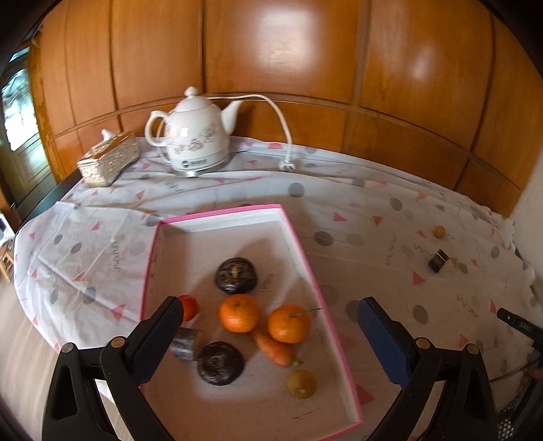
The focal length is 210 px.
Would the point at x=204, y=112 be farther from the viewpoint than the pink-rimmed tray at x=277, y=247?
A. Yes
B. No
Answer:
A. Yes
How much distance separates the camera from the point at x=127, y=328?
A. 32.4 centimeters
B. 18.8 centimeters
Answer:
B. 18.8 centimeters
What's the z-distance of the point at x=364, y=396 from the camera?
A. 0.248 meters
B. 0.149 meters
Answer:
B. 0.149 meters
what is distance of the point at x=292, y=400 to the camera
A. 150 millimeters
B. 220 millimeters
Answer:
A. 150 millimeters
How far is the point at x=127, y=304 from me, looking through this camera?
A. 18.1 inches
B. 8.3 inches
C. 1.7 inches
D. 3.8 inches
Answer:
B. 8.3 inches
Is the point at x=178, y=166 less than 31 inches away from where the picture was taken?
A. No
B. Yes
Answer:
B. Yes
